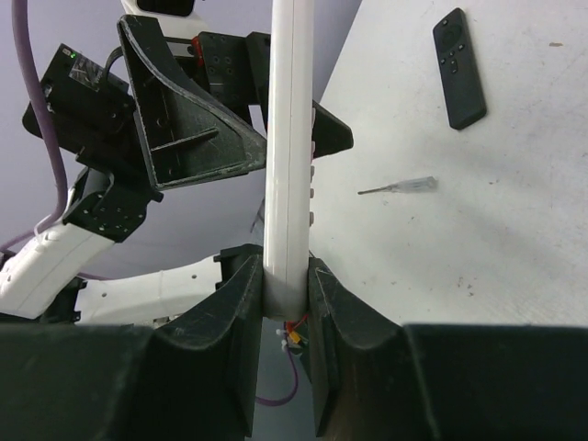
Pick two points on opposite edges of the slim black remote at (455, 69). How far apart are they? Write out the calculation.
Real size ≈ 4.0 cm
Edges: (440, 72), (476, 65)
Size in the image = sqrt((476 - 440)^2 + (72 - 65)^2) = 37 px
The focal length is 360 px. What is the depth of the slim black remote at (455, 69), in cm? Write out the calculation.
Depth = focal length * real size / size in the image = 360 * 4.0 / 37 = 38.9 cm
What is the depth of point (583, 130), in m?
0.285
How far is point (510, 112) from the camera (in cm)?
34.2
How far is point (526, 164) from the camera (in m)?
0.318
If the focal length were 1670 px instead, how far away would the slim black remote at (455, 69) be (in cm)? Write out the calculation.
Depth = focal length * real size / size in the image = 1670 * 4.0 / 37 = 180.5 cm
